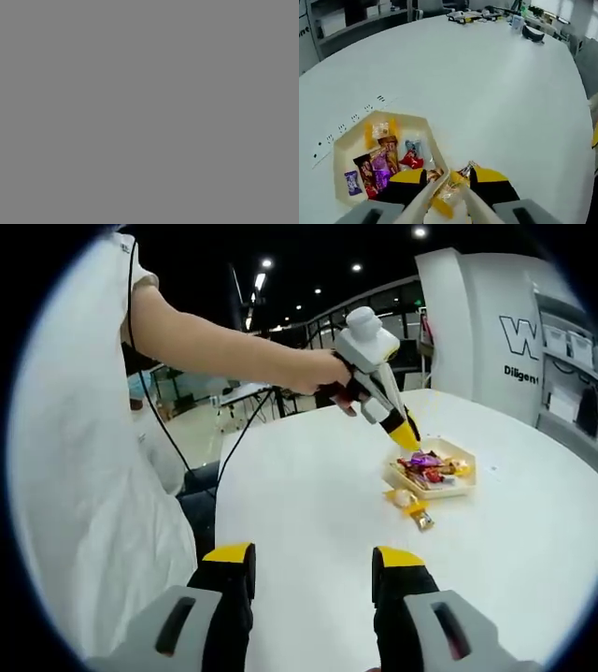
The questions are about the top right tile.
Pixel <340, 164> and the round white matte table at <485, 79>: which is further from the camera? The round white matte table at <485, 79>.
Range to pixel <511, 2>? 120.3 in.
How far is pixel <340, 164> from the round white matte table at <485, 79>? 16.7 in.
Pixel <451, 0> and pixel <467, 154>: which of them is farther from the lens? Pixel <451, 0>.
